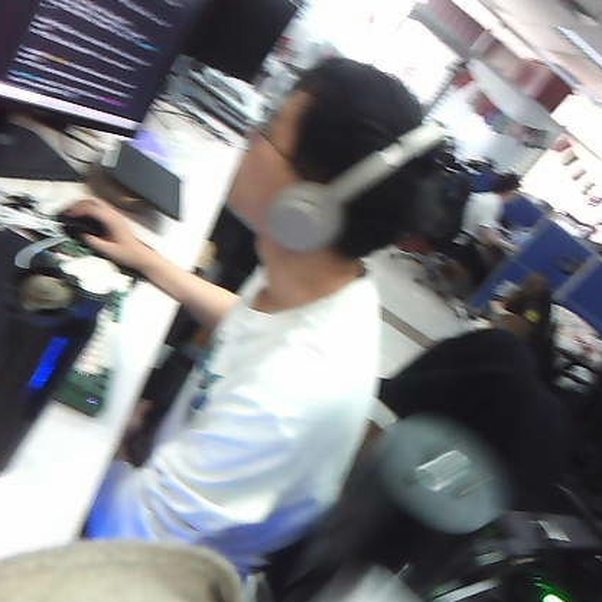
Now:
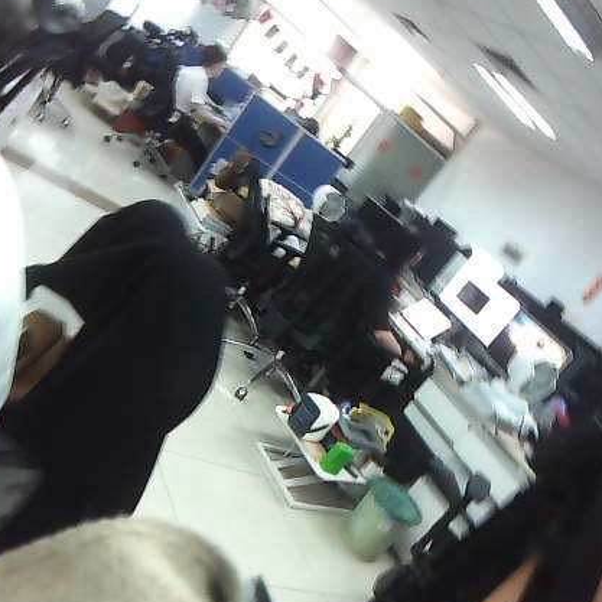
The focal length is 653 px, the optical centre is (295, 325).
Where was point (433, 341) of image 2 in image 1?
out of view
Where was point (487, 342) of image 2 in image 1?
out of view
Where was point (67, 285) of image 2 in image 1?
[400, 401]
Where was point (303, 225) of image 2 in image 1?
[594, 356]
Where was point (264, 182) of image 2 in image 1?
[554, 308]
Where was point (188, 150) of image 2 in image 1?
[469, 270]
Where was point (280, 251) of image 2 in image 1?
[566, 381]
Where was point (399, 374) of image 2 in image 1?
out of view
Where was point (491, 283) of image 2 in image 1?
out of view
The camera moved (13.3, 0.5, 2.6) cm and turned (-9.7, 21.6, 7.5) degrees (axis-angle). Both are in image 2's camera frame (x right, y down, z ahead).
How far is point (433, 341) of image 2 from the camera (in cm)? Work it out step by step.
Same point in image 1: out of view, so can't triangulate
Depth by eye: about 384.7 cm
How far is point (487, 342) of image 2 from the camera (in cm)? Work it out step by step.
Same point in image 1: out of view, so can't triangulate
Depth by eye: about 380.4 cm
